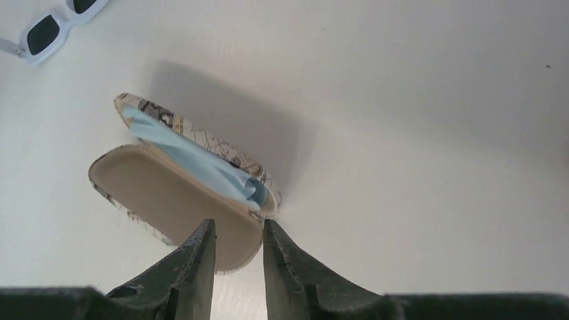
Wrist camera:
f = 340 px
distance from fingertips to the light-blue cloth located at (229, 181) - 0.086 m.
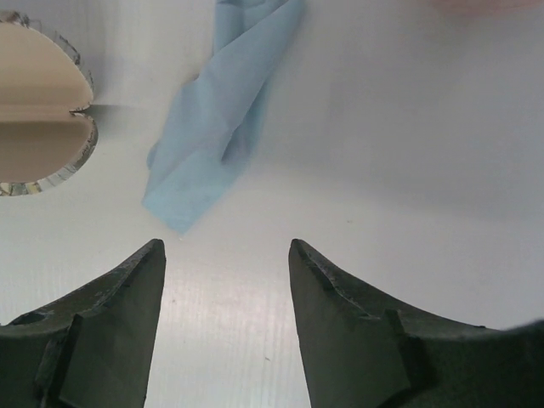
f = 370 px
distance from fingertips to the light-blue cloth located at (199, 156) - 0.050 m.
